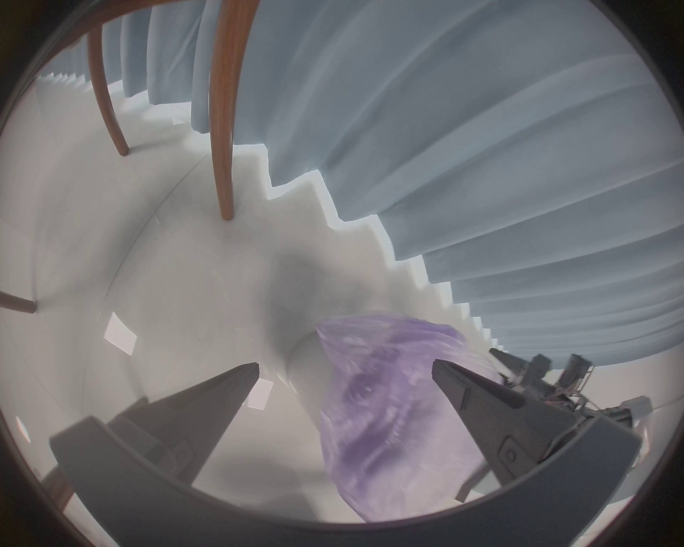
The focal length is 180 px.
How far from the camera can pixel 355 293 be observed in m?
0.472

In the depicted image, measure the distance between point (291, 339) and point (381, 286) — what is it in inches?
11.27

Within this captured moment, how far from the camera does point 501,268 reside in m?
0.391

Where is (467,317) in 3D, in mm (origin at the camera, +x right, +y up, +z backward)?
(624, -211, -795)

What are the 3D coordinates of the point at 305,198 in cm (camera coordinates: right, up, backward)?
(-9.1, 19.0, -43.6)

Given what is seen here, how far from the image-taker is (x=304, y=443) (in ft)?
1.066

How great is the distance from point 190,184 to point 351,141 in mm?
346

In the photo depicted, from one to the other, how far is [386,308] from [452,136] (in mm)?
439

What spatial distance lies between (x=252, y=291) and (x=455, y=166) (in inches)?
18.78

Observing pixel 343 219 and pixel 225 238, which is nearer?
pixel 225 238

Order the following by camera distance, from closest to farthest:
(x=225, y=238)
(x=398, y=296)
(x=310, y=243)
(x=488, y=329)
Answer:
(x=225, y=238), (x=310, y=243), (x=398, y=296), (x=488, y=329)

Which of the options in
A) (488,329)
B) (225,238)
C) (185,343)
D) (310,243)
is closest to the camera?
(185,343)

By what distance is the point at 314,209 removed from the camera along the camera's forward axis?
0.446 meters

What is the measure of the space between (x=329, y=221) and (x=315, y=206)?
52mm

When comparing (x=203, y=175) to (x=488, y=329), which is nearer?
(x=203, y=175)

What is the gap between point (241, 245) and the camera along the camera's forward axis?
343mm

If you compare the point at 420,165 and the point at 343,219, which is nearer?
the point at 420,165

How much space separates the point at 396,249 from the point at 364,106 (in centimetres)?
35.2

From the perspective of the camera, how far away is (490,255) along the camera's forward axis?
16.01 inches

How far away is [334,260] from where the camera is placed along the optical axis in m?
0.454

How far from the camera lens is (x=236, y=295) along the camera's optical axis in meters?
0.323

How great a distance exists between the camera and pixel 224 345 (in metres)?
0.294

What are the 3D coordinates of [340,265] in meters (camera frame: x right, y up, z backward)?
(-0.005, 0.023, -0.460)
